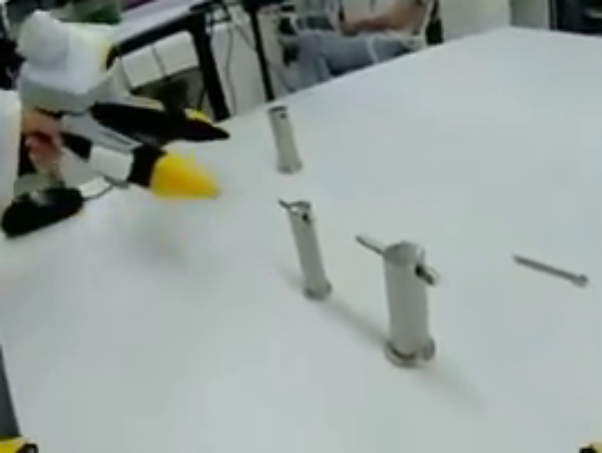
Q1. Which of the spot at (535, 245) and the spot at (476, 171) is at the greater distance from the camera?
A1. spot at (476, 171)

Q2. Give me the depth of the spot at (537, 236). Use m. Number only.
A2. 0.307

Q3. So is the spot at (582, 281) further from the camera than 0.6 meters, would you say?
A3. No.

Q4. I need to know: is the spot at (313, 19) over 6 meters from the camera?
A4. No.

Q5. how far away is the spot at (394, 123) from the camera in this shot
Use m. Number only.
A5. 0.542

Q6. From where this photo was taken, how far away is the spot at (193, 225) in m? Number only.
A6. 0.415

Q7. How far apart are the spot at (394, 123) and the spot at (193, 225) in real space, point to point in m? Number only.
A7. 0.268

